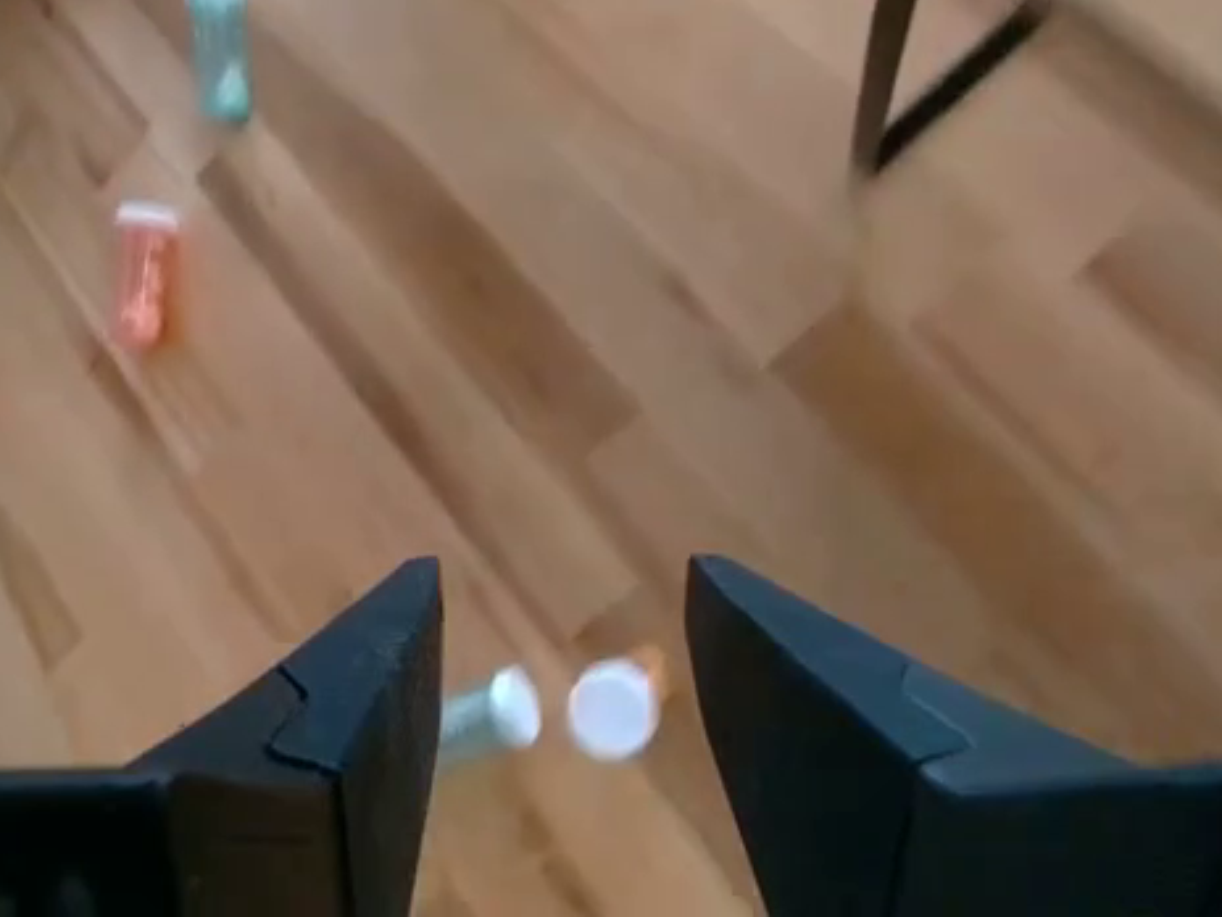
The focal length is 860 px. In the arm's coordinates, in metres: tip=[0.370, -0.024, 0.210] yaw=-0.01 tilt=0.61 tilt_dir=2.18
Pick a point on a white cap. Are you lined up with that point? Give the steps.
White cap: pixel (612, 702)
Spot straight below the gripper: (754, 567)
Offset right in the picture ≈ -0.038 m
Offset up in the picture ≈ -0.040 m
Picture right, in the arm's axes = (cos(yaw), sin(yaw)) = (cos(-0.01), sin(-0.01)) = (1.000, -0.010)
Picture up, in the arm's axes = (-sin(yaw), cos(yaw)) = (0.010, 1.000)
Move = offset right × picture right + offset up × picture up = -0.038 × (1.000, -0.010) + (-0.040) × (0.010, 1.000) = (-0.038, -0.040) m
New position = tip + move = (0.370, -0.024) + (-0.038, -0.040) = (0.332, -0.064) m
Distance to move = √((-0.038)² + (-0.040)²) = 0.055 m
Lined up (within 0.02 m)? 0.055 ≥ 0.02, so no
